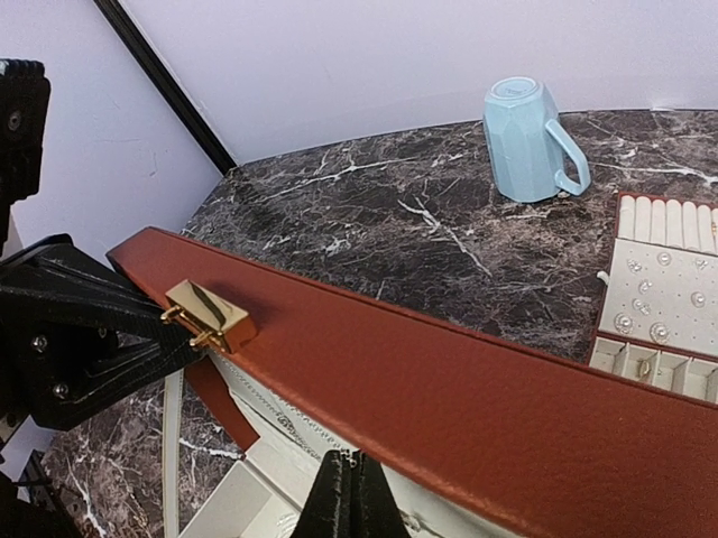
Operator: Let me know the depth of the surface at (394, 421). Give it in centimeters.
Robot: 6.1cm.
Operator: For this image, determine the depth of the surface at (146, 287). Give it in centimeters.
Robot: Estimated at 12.4cm.
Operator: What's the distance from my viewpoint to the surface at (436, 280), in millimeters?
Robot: The surface at (436, 280) sits about 354mm away.
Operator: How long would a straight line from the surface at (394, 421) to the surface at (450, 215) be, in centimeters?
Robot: Around 36.7cm.
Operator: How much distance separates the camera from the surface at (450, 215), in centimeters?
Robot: The depth is 40.3cm.
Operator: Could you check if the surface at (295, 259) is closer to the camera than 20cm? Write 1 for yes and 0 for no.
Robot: 0
